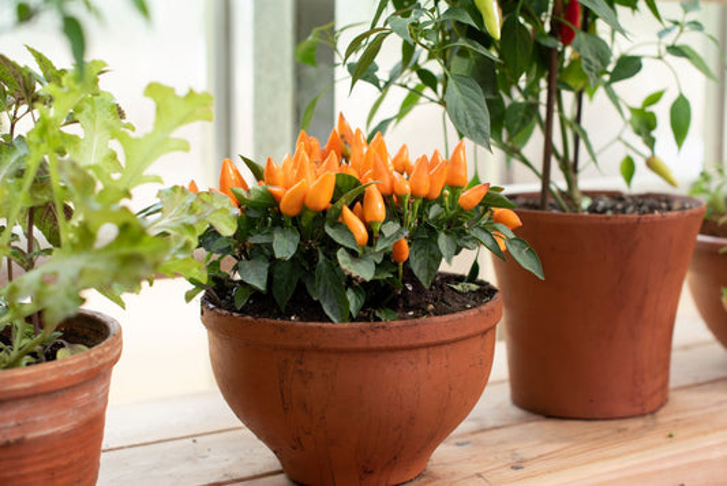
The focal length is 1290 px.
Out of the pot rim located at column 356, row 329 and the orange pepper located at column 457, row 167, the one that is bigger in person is the pot rim.
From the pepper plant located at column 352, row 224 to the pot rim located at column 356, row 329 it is 78 mm.
